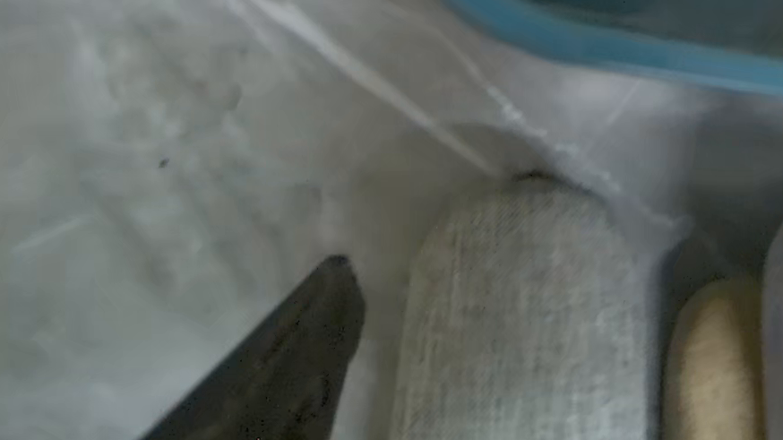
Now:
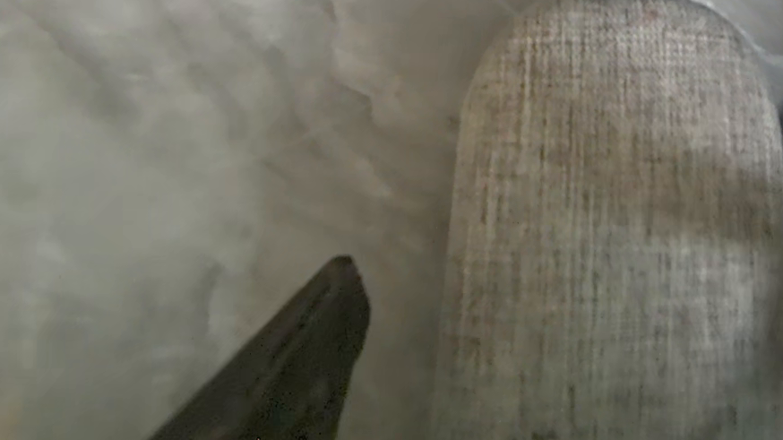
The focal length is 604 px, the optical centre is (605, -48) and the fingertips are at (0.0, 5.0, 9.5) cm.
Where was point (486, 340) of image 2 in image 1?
out of view
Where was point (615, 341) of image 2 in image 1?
out of view
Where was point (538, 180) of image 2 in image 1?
[461, 331]
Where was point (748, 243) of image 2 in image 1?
[610, 373]
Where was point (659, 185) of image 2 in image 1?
[546, 333]
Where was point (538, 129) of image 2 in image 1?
[463, 293]
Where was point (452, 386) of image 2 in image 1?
out of view
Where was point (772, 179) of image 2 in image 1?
[632, 324]
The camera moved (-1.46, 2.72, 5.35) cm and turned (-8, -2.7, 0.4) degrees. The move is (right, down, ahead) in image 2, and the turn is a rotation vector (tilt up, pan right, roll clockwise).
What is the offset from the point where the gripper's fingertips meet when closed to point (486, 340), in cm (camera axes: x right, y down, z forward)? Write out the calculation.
Match in image 1: out of view, so can't triangulate
Depth by eye ≈ 8.8 cm
Right of the camera ≈ -1.7 cm
Down from the camera ≈ 5.3 cm
Offset = (right, down, depth) - fingertips = (-1.7, 5.3, 8.8) - (0.0, 5.0, 9.5) = (-1.7, 0.3, -0.7) cm
Is that point where the fingertips would close? yes
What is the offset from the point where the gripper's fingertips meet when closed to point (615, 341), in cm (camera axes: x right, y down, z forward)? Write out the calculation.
Match in image 1: out of view, so can't triangulate
Depth by eye ≈ 8.9 cm
Right of the camera ≈ 0.2 cm
Down from the camera ≈ 5.4 cm
Offset = (right, down, depth) - fingertips = (0.2, 5.4, 8.9) - (0.0, 5.0, 9.5) = (0.2, 0.4, -0.6) cm
Is that point where the fingertips would close? yes
